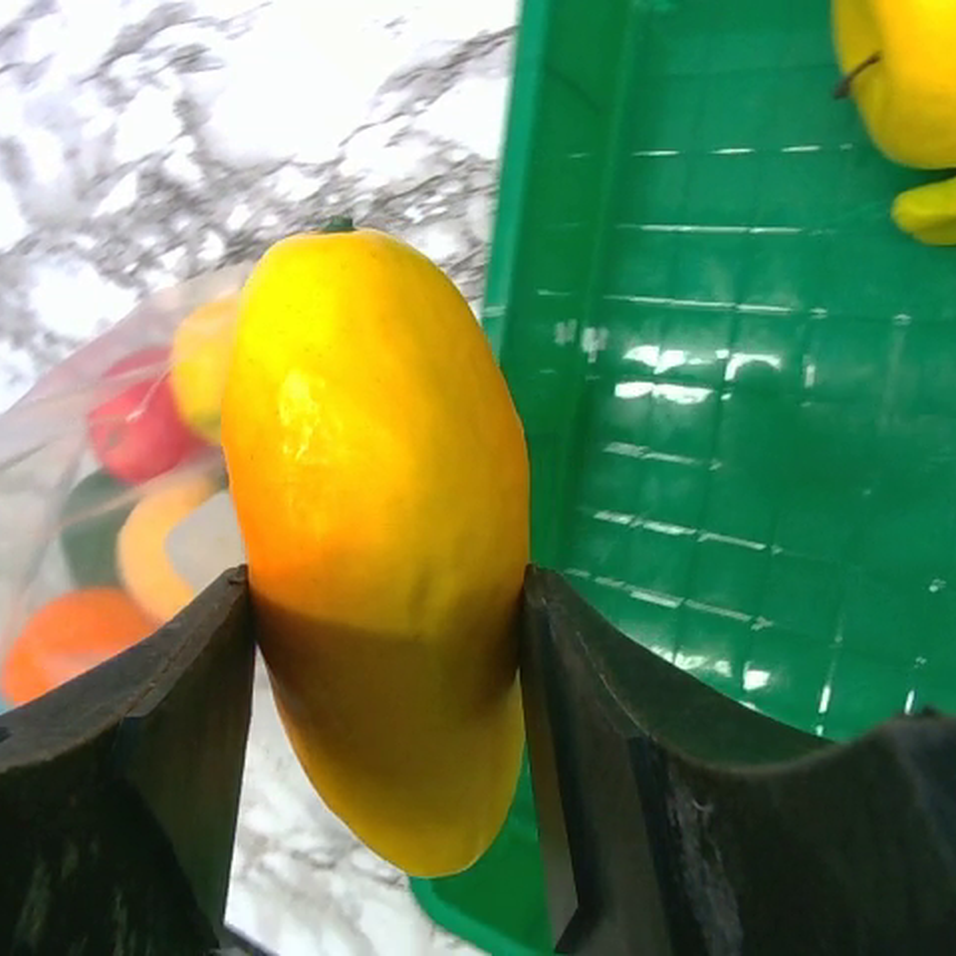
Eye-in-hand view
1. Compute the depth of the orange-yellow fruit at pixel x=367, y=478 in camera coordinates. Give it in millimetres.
~112 millimetres
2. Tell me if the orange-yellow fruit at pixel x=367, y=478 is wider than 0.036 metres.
Yes
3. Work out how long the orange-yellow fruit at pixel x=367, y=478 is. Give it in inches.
~4.6 inches
